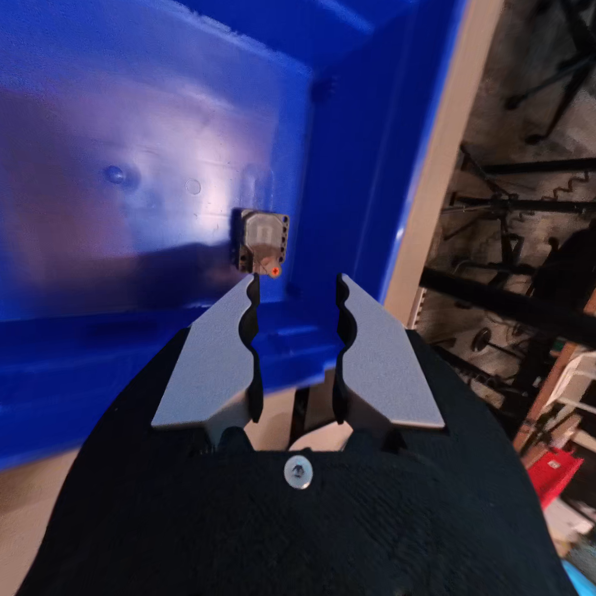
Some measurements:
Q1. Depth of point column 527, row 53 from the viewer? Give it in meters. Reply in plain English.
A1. Around 1.25 m.

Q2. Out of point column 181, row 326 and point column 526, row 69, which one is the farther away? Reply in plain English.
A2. It's point column 526, row 69.

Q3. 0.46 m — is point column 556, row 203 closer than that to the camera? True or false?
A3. false

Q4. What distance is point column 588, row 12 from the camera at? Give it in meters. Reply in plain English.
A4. It's about 1.30 m away.

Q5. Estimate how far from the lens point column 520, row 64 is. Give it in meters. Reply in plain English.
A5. 1.25 m or so.

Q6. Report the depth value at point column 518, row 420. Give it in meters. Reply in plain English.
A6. Looks like 1.13 m.

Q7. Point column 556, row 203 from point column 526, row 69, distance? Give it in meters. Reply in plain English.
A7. Roughly 0.84 m in a straight line.

